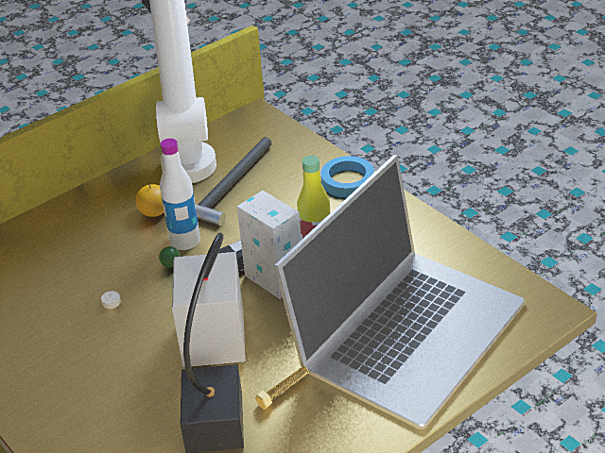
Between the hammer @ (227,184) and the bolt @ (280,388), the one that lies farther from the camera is the hammer.
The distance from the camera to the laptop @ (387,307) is one hundred ninety-three centimetres.
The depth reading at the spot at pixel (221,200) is two hundred twenty-one centimetres.
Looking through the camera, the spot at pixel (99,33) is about four hundred thirty-one centimetres away.
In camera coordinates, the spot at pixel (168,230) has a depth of two hundred eight centimetres.
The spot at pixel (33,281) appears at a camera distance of two hundred five centimetres.
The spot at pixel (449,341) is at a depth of one hundred eighty-six centimetres.
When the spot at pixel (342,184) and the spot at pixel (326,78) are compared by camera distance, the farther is the spot at pixel (326,78).
